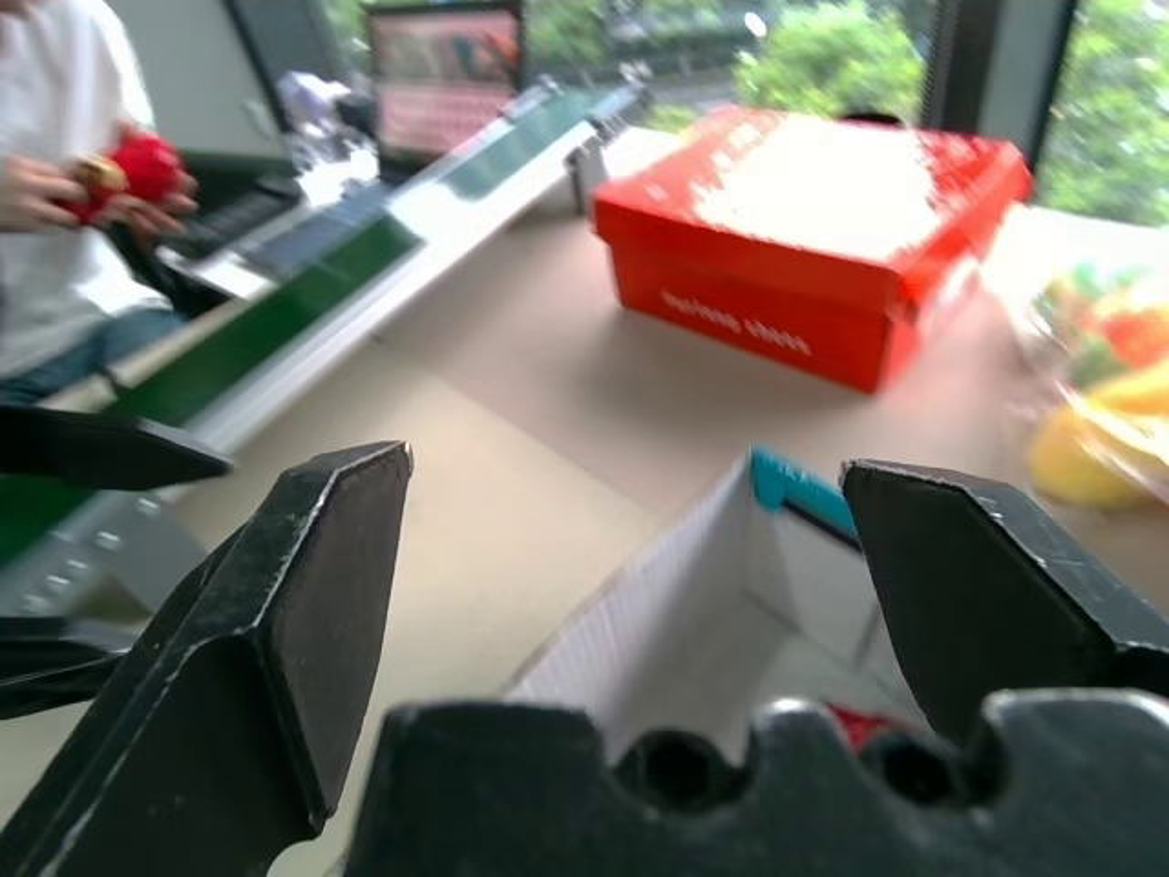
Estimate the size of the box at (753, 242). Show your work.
True span ~ 23.3 cm
Edges: (595, 223), (976, 270)
Span in pixels = sqrt((976 - 595)**2 + (270 - 223)**2) = 384 px
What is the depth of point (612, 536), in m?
0.364
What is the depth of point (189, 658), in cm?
5.6
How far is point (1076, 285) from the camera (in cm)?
36.1
